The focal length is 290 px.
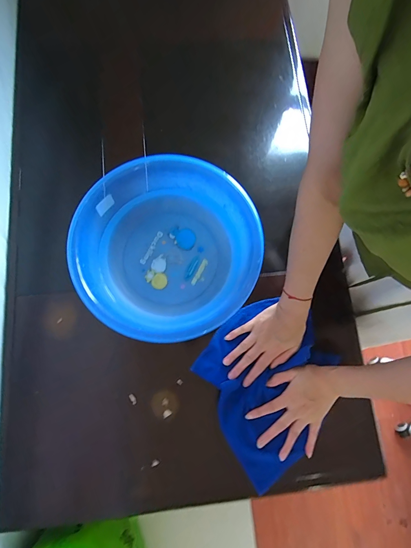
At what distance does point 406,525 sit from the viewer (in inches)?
43.64

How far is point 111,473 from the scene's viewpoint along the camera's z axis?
521 mm

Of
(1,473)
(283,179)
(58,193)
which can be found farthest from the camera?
(283,179)

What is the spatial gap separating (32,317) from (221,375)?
369 millimetres

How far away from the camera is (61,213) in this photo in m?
0.748

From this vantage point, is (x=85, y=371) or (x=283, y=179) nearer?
(x=85, y=371)

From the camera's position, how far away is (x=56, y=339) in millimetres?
559

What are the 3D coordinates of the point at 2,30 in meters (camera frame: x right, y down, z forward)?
(-0.588, -0.705, 0.835)

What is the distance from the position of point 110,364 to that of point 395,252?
53.3cm

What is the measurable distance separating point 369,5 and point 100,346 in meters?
0.610

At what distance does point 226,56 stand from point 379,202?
0.774 m

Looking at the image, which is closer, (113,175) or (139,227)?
(113,175)

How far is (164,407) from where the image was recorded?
0.532 m

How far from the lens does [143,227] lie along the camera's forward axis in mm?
576

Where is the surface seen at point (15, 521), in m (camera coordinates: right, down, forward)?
(-0.316, 0.413, 0.480)

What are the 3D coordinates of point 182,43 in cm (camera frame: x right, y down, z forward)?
(-6.1, -61.1, 76.4)

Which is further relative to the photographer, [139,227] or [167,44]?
[167,44]

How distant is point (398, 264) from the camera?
0.294 m

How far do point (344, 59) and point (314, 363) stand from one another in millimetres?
467

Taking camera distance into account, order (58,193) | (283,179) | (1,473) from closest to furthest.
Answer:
1. (1,473)
2. (58,193)
3. (283,179)

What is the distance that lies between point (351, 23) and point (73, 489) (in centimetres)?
72.0

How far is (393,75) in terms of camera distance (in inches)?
8.81

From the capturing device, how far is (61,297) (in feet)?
1.851
